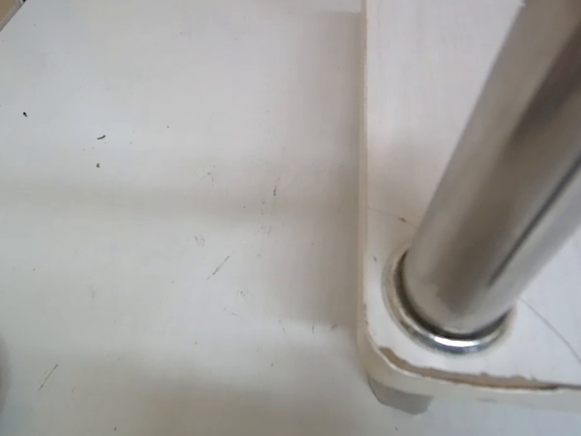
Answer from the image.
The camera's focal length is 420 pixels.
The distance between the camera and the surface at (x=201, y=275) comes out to 187 millimetres.
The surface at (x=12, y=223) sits 206 millimetres from the camera.
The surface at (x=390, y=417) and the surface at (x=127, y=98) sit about 224 millimetres from each other.
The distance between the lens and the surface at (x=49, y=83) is 273 millimetres.
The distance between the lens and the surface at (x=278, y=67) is 276 millimetres.
